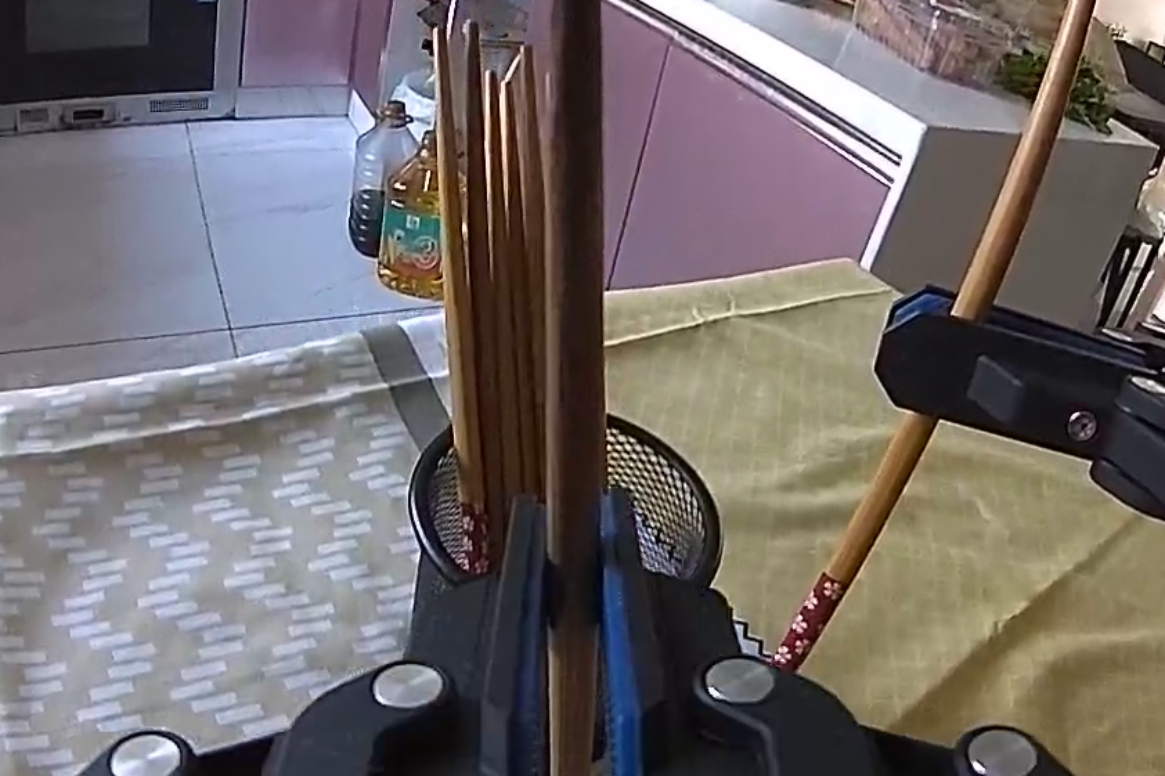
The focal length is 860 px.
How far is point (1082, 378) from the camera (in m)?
0.129
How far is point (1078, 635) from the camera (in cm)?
34.0
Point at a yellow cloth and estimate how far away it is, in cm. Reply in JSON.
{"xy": [1025, 599], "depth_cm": 35.7}
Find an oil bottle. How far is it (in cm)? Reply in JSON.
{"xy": [410, 262], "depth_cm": 175.0}
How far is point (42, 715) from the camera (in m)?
0.221
